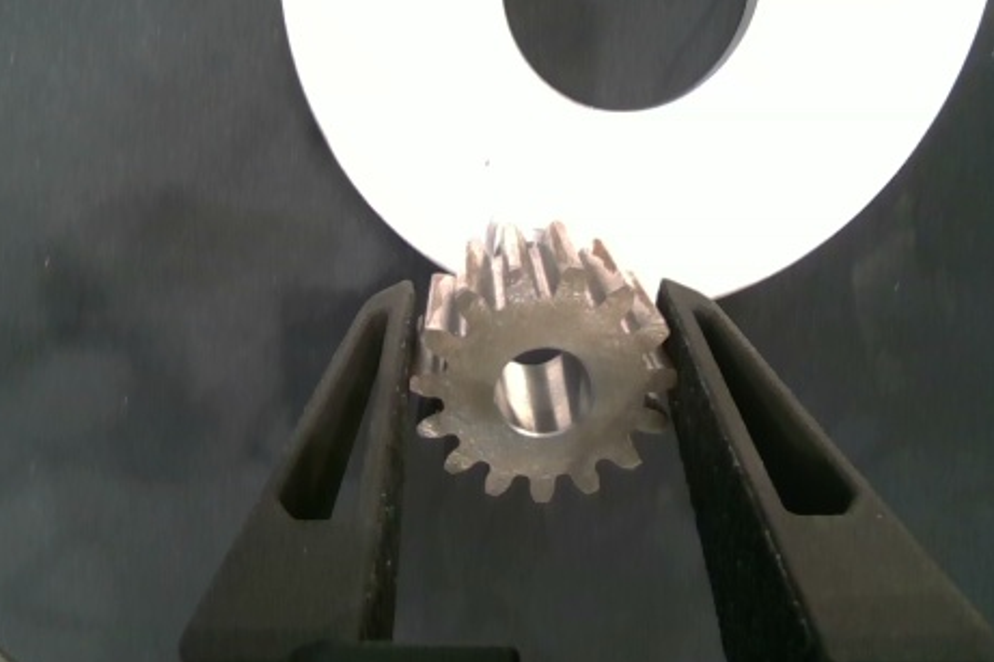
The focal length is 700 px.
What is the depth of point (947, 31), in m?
0.133
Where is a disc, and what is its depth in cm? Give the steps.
Position in the image: (417, 100)
Edge pixels: (318, 121), (932, 121)
Span in pixels = 932 - 318 = 614 px
True span ~ 12.5 cm
Depth = focal length * true span / span in pixels = 700 * 12.5 / 614 = 14.3 cm
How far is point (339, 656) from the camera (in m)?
0.059
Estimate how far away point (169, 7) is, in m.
0.147
